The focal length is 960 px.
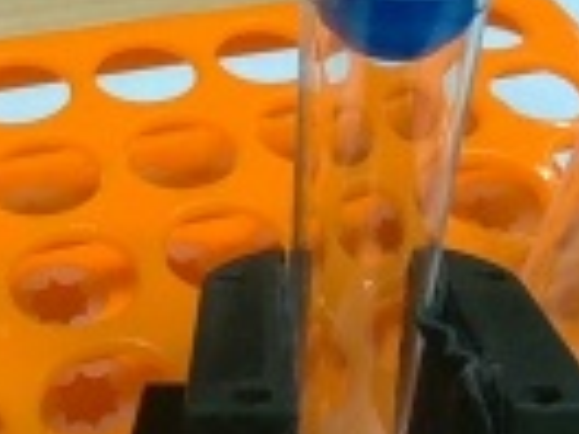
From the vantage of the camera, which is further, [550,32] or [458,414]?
[550,32]

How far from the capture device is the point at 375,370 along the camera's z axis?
82 millimetres

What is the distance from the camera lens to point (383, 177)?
71 millimetres

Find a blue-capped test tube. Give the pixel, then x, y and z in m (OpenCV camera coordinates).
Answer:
(379, 190), at (0.007, -0.002, 0.072)

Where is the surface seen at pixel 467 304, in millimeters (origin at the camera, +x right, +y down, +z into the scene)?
(16, 8, 88)

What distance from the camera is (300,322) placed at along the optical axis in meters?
0.081

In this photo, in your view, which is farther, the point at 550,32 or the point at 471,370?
the point at 550,32

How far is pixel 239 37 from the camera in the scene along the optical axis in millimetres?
182

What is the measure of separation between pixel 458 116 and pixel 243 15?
12.2 cm

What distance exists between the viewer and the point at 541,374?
77 millimetres

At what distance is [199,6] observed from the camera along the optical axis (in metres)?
0.318

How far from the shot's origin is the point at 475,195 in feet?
0.527

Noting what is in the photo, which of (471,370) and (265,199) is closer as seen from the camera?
(471,370)

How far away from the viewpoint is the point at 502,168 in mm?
162

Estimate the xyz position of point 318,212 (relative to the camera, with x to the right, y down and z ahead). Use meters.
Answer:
(0.002, 0.000, 0.075)

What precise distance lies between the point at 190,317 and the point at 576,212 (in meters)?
0.065
